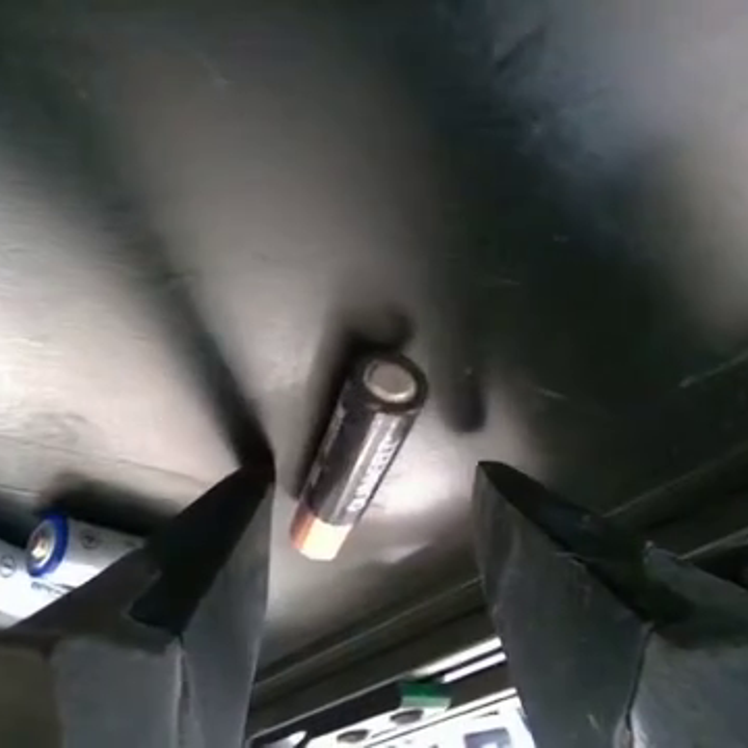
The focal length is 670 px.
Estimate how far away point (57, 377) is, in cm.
8.4
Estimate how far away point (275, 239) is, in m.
0.072
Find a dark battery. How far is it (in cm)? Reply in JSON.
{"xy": [356, 451], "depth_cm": 9.1}
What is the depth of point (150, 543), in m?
0.076
